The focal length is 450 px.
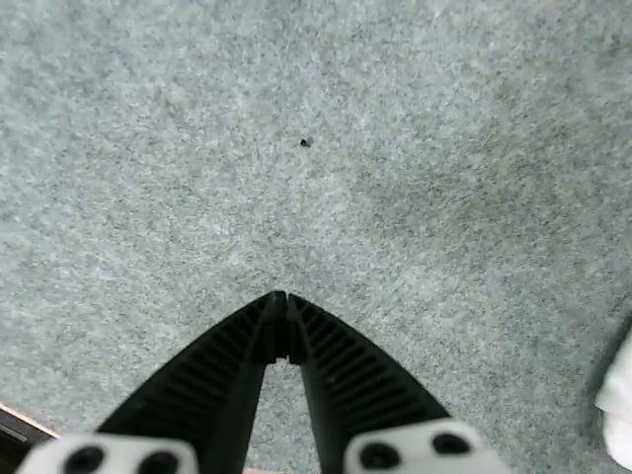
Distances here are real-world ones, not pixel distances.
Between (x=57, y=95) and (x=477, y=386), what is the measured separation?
0.23 m

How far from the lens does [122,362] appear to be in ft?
0.74

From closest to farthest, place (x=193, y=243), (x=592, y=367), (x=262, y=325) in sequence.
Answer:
(x=262, y=325) → (x=193, y=243) → (x=592, y=367)

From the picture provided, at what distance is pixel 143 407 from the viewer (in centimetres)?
8.5

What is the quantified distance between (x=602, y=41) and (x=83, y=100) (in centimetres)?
19.4

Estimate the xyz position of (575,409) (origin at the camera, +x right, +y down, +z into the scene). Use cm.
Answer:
(14.7, 9.6, 24.3)

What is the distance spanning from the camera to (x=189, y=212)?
19.1 centimetres

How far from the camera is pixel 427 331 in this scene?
21.8cm

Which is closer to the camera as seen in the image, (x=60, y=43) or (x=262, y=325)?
(x=262, y=325)

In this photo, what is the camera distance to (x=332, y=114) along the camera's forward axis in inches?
6.86

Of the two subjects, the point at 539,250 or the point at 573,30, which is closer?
the point at 573,30

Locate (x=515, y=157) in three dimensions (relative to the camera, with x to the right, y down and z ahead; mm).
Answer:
(86, -30, 183)

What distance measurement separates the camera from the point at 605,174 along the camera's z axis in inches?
7.34

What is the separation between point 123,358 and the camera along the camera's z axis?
0.23 m

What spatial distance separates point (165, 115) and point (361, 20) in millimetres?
81

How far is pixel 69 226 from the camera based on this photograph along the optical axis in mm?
193

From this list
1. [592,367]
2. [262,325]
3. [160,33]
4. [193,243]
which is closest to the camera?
[262,325]

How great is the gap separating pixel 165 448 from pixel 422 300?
15.9cm

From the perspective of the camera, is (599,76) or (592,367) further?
(592,367)

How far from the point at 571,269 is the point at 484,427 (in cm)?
10.1

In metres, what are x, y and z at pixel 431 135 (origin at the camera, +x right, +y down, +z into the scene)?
(0.050, -0.038, 0.178)

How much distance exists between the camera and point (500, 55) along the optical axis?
0.544ft

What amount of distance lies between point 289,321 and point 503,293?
0.13m
